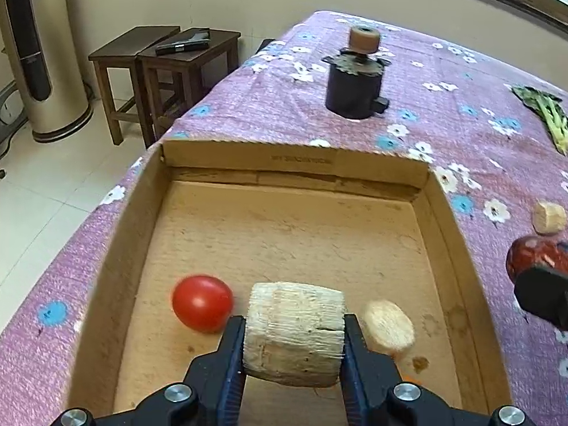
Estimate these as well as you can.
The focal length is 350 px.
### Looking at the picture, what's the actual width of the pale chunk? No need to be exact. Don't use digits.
one inch

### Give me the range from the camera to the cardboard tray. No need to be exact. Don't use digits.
ten inches

